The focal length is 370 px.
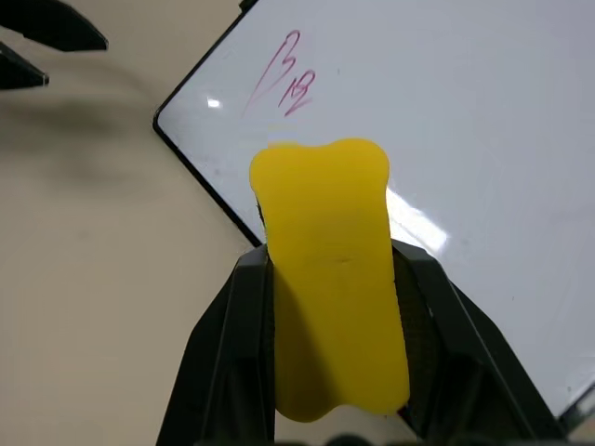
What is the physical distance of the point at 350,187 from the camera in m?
0.09

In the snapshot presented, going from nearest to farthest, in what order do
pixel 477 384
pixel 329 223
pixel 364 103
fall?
pixel 477 384 → pixel 329 223 → pixel 364 103

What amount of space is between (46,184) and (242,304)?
20.2 centimetres

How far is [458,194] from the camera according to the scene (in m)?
0.16

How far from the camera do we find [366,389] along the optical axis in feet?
0.26

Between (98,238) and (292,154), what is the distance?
5.86 inches

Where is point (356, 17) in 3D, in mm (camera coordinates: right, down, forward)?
(37, -118, 209)

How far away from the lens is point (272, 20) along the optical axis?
0.23 metres

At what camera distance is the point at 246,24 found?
0.800ft

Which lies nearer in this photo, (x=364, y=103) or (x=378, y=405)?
(x=378, y=405)

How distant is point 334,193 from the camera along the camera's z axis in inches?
3.53

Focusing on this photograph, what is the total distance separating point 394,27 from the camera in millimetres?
196

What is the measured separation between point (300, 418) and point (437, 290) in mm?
40

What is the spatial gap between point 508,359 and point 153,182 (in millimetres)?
210

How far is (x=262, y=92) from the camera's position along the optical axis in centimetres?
22.1

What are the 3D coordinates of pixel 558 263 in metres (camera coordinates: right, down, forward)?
(0.100, 0.015, 0.136)

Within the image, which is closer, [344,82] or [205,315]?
[205,315]

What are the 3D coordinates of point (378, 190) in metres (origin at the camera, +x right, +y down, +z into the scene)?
(0.021, -0.008, 0.090)

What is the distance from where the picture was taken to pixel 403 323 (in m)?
0.08

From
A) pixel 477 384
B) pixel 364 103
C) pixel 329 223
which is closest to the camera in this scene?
pixel 477 384

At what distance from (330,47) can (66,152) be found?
0.18 metres

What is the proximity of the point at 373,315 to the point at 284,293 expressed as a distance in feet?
0.07

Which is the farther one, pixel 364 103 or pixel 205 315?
pixel 364 103
